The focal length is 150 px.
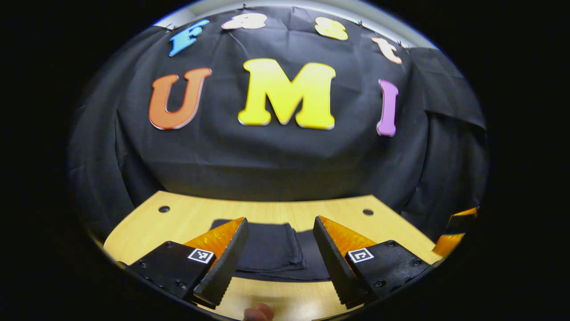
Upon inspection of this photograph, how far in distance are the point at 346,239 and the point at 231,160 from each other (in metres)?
0.472

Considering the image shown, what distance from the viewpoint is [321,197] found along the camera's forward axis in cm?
58.3

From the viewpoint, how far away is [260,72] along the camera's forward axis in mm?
392

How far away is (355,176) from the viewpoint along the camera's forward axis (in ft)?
1.823

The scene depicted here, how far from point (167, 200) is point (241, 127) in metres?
0.491

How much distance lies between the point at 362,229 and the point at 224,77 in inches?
30.07

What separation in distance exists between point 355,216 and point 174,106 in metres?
0.861

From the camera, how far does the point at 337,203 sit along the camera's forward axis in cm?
54.0

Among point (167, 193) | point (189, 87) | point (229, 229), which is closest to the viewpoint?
point (229, 229)

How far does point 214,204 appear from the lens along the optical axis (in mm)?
498

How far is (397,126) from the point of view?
1.614ft

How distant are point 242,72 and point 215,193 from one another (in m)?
0.542

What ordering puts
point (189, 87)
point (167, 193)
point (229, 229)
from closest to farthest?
point (229, 229) < point (189, 87) < point (167, 193)

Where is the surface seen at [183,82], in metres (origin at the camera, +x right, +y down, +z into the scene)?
(-0.416, -0.381, 0.382)

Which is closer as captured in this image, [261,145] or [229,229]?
[229,229]

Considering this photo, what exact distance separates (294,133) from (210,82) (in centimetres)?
39.1

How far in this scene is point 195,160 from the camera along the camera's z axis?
18.93 inches

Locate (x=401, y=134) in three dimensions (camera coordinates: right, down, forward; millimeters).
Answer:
(572, -158, 506)

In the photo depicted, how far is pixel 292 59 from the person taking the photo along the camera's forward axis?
38.0 cm

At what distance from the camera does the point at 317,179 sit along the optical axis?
540 mm

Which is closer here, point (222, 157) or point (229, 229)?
point (229, 229)

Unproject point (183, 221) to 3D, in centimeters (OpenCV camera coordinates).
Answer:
(-34.4, 22.4, 35.8)
